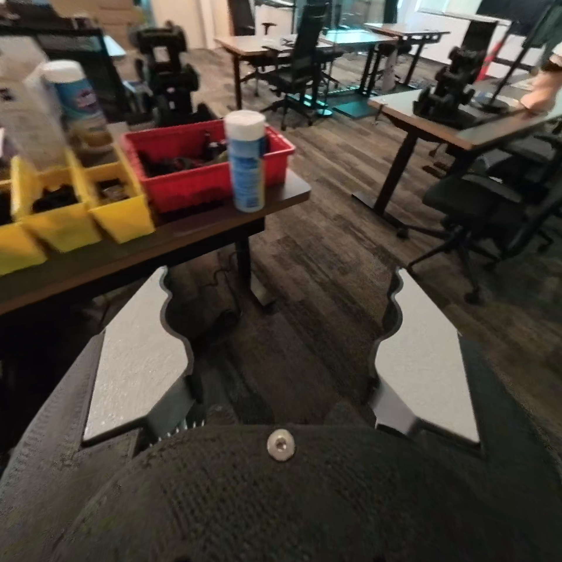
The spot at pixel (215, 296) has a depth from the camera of 1.39 m.
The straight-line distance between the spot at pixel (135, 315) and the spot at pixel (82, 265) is 0.57 m.
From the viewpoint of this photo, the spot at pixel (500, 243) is 1.25 m away.
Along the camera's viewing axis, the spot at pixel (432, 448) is 0.05 m out.
